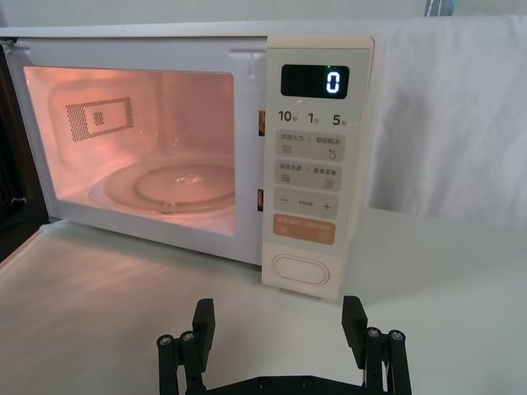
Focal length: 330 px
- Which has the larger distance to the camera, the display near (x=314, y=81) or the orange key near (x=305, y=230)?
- The orange key
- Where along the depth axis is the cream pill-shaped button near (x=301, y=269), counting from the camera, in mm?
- Around 325 millimetres
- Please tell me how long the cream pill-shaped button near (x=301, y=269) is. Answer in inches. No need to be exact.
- Around 2 inches
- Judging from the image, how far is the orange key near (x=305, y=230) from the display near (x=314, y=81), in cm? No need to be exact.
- Around 13 centimetres
